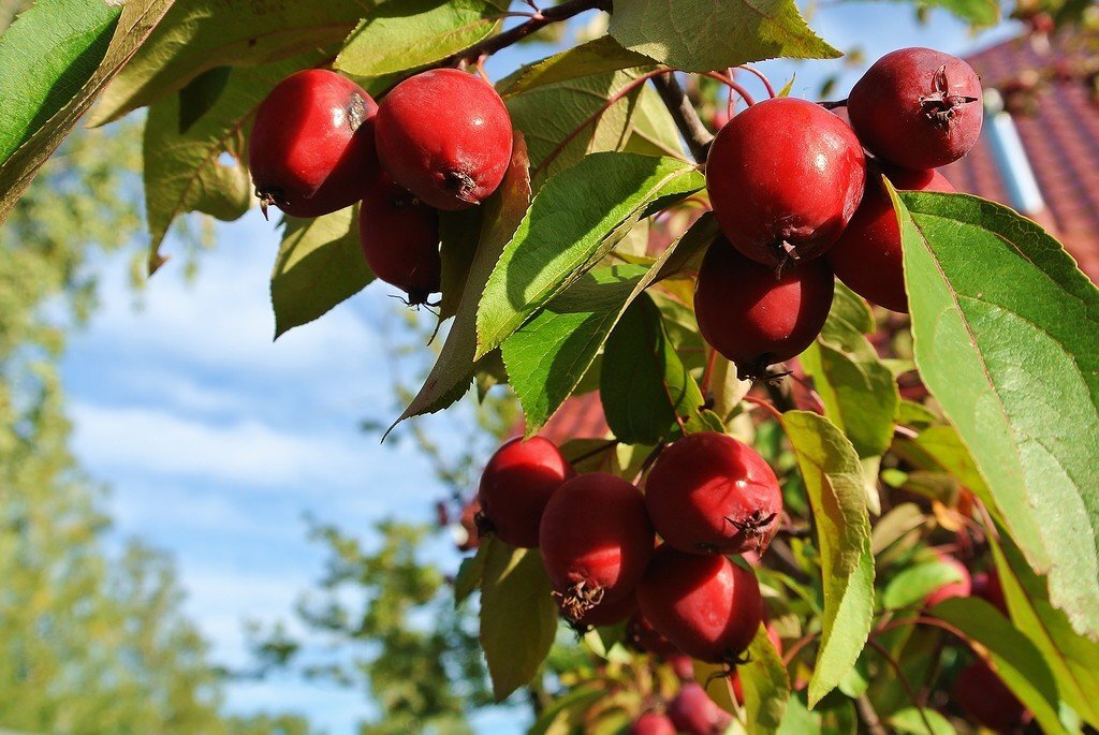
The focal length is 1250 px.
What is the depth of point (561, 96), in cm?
28.0
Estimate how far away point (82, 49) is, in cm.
22.3
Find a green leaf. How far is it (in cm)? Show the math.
Location: (835, 543)
Endpoints: (824, 417), (837, 684)
Span in the image = √((837 − 824)² + (684 − 417)²) = 267 px
Actual span ≈ 5.8 cm
Depth = focal length × actual span / span in the image = 1250 × 5.8 / 267 = 27.2 cm
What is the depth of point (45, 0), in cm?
22.4
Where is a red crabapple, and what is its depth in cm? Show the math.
Location: (785, 180)
Endpoints: (761, 262), (807, 101)
Span in the image = √((807 − 761)² + (262 − 101)²) = 167 px
Actual span ≈ 3.1 cm
Depth = focal length × actual span / span in the image = 1250 × 3.1 / 167 = 23.2 cm
